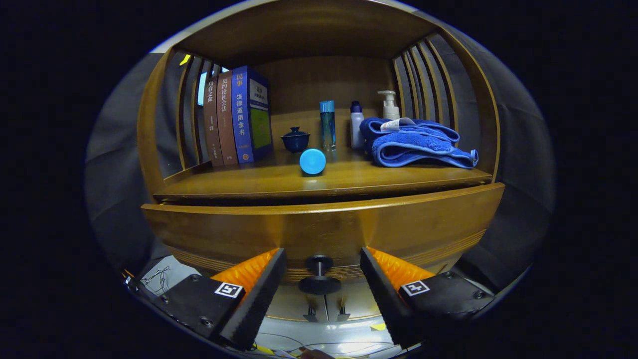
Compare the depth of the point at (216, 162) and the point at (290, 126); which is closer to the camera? Of the point at (290, 126) and the point at (216, 162), the one nearer the lens is the point at (216, 162).
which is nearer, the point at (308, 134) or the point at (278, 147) Between the point at (308, 134) and the point at (278, 147), the one that comes first in depth is the point at (308, 134).
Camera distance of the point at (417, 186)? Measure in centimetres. In this image, the depth of the point at (417, 186) is roughly 14.6 centimeters.
